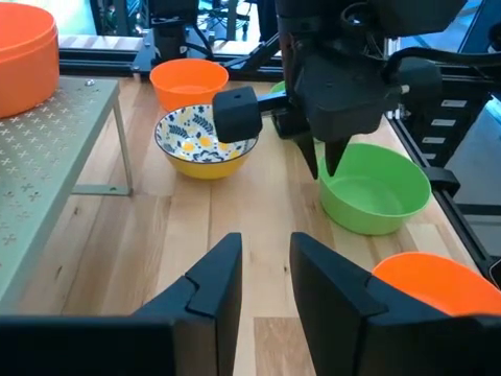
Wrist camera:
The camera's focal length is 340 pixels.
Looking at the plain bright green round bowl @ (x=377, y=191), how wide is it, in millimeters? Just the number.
116
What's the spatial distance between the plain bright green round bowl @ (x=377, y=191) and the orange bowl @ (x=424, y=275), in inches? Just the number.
5.4
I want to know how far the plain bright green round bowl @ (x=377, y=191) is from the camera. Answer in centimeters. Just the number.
41.1
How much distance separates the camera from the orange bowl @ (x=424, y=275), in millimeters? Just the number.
294
